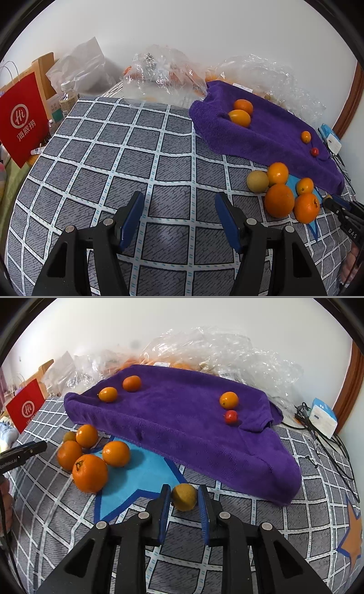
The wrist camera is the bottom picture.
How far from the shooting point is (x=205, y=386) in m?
0.275

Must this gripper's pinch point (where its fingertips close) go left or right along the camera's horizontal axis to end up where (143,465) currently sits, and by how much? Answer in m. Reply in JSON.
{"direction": "left", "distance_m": 0.049}

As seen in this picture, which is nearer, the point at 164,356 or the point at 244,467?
the point at 244,467

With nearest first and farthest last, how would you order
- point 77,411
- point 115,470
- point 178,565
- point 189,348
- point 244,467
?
point 178,565 → point 244,467 → point 115,470 → point 77,411 → point 189,348

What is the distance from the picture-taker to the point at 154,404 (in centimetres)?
23.0

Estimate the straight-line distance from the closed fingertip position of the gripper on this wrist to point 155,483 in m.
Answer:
0.035

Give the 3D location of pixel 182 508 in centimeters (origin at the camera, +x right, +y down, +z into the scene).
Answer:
(-0.2, 4.5, 10.9)

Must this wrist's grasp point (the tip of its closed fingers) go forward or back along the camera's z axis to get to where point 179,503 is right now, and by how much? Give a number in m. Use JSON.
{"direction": "back", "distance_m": 0.023}

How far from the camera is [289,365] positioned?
217 millimetres

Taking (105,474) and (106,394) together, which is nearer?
(105,474)

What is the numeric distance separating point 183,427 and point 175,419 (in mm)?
21

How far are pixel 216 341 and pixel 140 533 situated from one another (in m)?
0.438

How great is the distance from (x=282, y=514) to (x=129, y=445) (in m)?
0.206

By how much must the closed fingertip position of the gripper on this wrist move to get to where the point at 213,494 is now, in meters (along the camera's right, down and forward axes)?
(0.028, 0.006, 0.009)

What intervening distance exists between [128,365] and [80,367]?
0.162 meters

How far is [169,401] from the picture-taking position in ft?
0.787

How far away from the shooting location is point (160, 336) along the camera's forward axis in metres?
0.295

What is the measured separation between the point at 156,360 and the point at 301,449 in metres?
0.411

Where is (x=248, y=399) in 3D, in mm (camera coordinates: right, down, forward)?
(127, -106, 247)

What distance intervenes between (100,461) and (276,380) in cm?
41.7

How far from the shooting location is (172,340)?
302mm

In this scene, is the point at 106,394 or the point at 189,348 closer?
the point at 106,394

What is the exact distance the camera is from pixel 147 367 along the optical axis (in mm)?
298

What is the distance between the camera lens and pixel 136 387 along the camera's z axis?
0.849 feet

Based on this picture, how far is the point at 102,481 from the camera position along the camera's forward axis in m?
0.123

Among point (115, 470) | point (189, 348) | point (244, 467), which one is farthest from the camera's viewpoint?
point (189, 348)

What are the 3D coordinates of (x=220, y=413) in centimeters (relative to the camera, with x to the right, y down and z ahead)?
(6.0, -6.5, 22.1)
